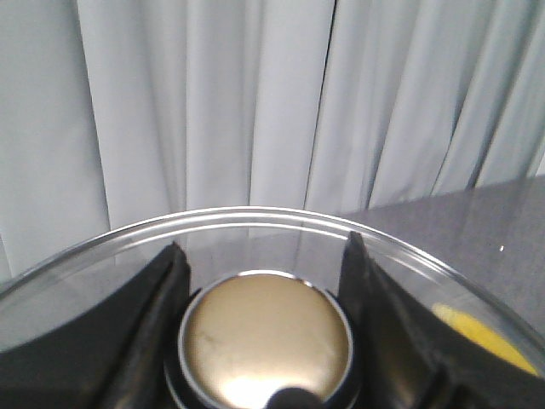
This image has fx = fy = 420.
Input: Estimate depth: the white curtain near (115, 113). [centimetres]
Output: 45.8 cm
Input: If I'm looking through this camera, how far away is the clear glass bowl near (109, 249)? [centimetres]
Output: 17.5 cm
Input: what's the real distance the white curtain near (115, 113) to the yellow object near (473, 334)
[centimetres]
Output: 41.6 cm
